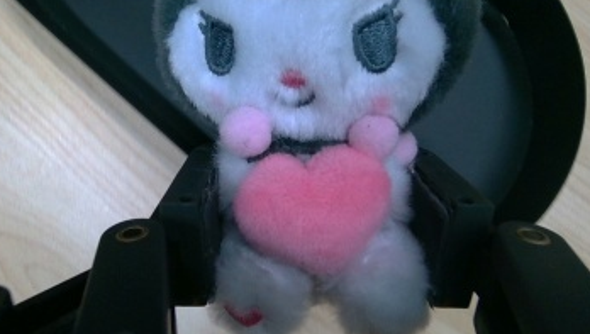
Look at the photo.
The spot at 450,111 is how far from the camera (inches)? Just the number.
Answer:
7.2
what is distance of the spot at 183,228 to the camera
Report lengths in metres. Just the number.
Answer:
0.071
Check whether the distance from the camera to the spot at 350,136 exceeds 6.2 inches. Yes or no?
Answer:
No
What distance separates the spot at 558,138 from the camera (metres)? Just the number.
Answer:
0.165
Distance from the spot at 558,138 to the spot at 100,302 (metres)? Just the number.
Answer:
0.185
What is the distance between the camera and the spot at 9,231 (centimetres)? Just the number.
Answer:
16.7
